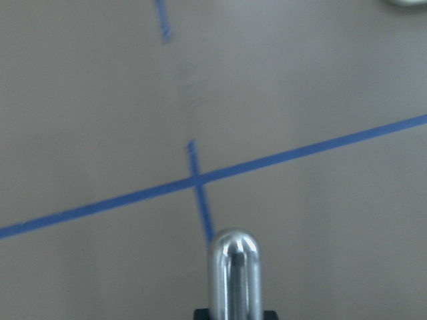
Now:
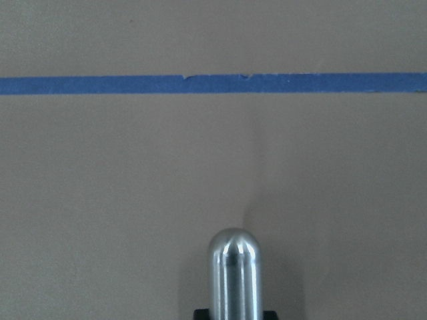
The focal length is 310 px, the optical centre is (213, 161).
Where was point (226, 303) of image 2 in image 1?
moved
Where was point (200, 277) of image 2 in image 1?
out of view
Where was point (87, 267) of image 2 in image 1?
out of view
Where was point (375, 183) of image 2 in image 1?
[154, 242]
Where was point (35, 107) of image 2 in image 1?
out of view
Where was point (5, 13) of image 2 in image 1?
out of view
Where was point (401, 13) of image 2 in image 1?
[144, 152]
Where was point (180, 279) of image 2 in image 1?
out of view
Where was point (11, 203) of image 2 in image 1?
out of view
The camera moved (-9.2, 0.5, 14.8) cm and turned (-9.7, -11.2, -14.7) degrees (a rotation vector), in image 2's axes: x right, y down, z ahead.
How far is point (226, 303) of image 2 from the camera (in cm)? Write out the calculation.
Match in image 1: it moved, so can't triangulate
Depth by eye ≈ 14.2 cm
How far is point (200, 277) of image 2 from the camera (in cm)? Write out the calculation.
Match in image 1: out of view, so can't triangulate
Depth by eye ≈ 16.8 cm
